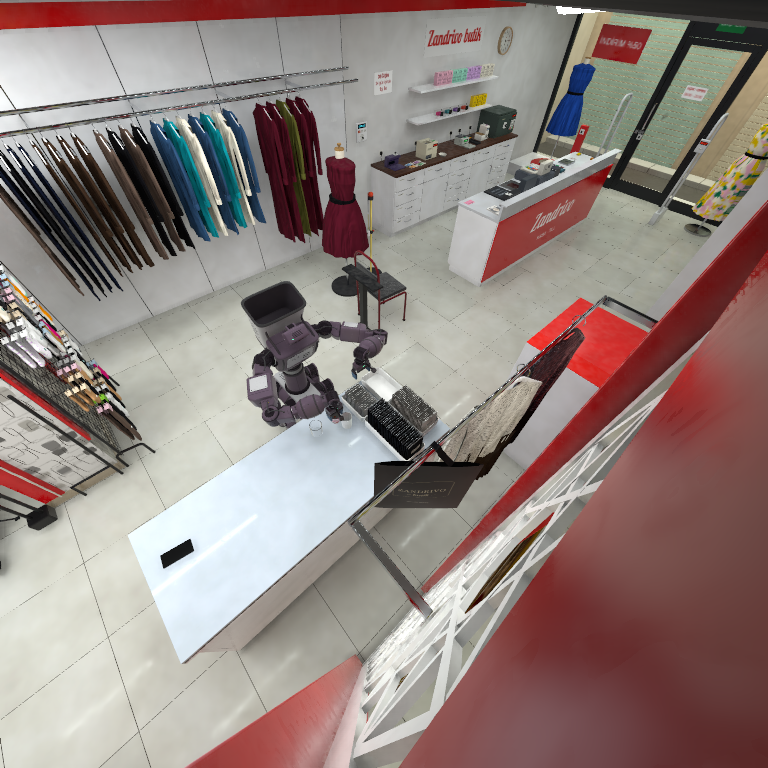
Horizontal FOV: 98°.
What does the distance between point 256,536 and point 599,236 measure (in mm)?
6488

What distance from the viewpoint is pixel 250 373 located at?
346.3 cm

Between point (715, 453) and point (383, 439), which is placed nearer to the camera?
point (715, 453)

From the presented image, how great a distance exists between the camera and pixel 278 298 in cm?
215.0

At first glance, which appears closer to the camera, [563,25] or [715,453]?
[715,453]

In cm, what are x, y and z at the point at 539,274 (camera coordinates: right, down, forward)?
(222.0, -156.3, 474.0)

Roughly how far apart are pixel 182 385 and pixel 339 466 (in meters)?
2.255

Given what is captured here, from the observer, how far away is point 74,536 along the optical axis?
2460mm

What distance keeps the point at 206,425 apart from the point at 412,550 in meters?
2.126

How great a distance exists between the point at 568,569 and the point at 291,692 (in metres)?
2.670

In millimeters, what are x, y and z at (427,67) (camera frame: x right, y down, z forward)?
(581, -4228, 4435)

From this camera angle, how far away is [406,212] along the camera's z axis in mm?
5072

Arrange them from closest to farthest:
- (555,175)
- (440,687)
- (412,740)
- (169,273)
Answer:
(412,740), (440,687), (169,273), (555,175)

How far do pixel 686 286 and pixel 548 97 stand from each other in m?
5.358

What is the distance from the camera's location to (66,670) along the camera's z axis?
200.5 cm

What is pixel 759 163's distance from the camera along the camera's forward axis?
4.751 m

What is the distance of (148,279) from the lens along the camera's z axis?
144.91 inches

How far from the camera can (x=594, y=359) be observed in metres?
2.100

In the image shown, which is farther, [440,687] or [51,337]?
[51,337]

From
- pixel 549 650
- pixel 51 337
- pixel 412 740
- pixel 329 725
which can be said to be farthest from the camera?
pixel 51 337

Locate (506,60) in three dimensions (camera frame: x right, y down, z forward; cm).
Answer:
(194.7, -514.2, 527.7)

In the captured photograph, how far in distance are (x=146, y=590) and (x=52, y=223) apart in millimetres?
2772

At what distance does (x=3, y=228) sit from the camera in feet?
8.956
